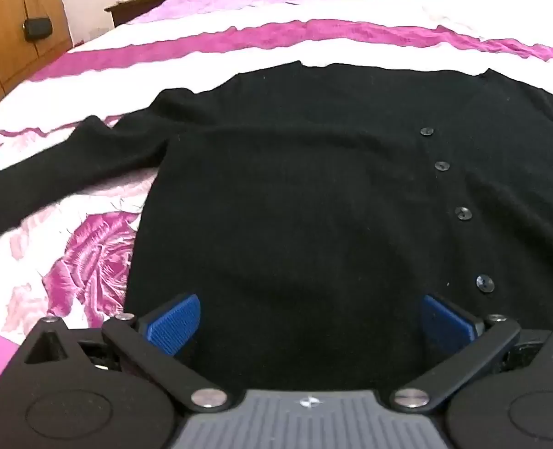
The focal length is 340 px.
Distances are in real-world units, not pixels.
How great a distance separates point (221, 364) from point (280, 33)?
1.858 ft

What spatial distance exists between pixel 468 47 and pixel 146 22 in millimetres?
953

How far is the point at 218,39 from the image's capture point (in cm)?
57.4

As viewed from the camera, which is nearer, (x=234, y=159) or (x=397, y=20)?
(x=234, y=159)

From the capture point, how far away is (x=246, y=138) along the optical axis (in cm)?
28.8

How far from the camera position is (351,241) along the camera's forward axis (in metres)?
0.203

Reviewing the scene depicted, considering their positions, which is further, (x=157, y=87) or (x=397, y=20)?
(x=397, y=20)

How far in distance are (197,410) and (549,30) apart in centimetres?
109.3

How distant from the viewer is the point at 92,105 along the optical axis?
0.417 meters

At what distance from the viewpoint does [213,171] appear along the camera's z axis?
258mm

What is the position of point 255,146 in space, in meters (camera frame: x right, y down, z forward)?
(-0.018, -0.065, 0.281)

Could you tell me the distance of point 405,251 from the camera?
192 mm

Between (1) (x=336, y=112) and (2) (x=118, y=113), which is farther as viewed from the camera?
(2) (x=118, y=113)

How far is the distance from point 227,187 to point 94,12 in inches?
101.67

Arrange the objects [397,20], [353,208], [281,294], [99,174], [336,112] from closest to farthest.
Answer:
[281,294] → [353,208] → [99,174] → [336,112] → [397,20]

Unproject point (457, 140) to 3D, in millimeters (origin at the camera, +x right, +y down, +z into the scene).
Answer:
(159, -75, 267)

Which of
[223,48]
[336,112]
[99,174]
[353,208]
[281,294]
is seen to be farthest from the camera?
[223,48]

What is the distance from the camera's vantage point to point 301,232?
21.2 centimetres

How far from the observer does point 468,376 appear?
63 millimetres

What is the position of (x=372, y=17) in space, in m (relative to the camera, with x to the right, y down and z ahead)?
(0.193, -0.441, 0.611)

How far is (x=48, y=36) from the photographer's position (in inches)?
66.87

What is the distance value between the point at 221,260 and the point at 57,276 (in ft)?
0.407

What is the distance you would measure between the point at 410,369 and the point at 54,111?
22.17 inches
